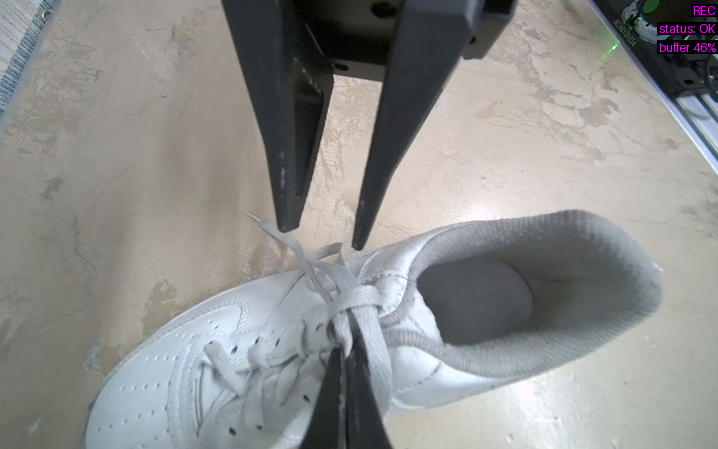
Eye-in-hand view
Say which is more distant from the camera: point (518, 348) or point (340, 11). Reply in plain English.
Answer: It would be point (518, 348).
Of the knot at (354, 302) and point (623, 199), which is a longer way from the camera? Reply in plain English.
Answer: Farther: point (623, 199)
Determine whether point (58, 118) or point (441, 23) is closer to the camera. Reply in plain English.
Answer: Point (441, 23) sits closer.
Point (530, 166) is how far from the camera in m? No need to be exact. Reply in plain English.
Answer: Close to 0.26 m.
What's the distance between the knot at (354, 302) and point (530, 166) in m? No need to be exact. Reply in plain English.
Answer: Looks like 0.25 m.
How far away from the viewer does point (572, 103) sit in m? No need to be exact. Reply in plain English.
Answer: The depth is 0.29 m.
